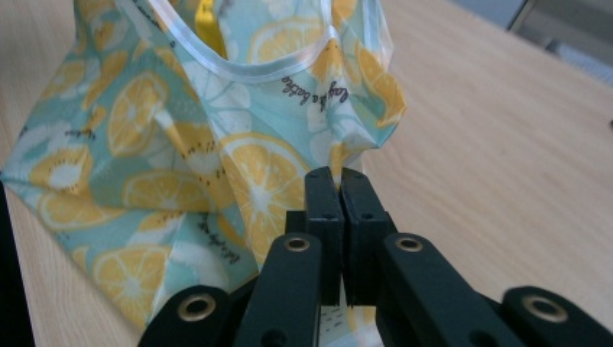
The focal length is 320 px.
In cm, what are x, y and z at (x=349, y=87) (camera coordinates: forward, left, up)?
(14.4, -2.0, 3.9)

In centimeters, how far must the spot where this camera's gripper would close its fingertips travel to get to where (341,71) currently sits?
5.8

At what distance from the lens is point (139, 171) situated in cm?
17.7

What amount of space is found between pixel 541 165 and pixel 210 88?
0.947ft

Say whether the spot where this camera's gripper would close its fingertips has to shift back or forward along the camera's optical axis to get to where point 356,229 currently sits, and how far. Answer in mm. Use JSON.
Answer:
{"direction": "back", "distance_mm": 35}

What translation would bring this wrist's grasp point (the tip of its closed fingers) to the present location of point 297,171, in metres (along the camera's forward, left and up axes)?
(0.026, 0.013, 0.007)

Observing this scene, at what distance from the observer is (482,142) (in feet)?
0.947

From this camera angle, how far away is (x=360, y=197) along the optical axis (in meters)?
0.088

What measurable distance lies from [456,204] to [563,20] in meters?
1.325

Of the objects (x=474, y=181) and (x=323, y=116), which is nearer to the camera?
(x=323, y=116)

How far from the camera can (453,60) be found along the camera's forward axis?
0.383 metres

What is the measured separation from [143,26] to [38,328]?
0.158 meters

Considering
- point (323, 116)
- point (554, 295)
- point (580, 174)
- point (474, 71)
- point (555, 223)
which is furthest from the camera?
point (474, 71)

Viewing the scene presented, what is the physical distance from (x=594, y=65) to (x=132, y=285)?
201.0 centimetres

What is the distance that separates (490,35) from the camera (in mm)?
447

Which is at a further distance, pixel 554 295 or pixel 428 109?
pixel 428 109

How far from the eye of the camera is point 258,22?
0.499ft

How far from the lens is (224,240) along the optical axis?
180 mm

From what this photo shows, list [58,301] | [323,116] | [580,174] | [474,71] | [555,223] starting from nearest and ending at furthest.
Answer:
1. [323,116]
2. [58,301]
3. [555,223]
4. [580,174]
5. [474,71]

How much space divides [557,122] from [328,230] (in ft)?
1.189

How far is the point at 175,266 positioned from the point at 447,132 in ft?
0.828

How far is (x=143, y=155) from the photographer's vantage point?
17.3 cm

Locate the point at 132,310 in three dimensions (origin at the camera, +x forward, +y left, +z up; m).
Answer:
(0.153, 0.085, -0.067)

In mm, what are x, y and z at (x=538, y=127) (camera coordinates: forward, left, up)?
(315, -235, 46)

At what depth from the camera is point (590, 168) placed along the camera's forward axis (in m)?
0.285

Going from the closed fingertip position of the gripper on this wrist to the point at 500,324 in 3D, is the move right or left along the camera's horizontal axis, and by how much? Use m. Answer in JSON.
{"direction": "right", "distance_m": 0.021}

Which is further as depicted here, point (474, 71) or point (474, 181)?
point (474, 71)
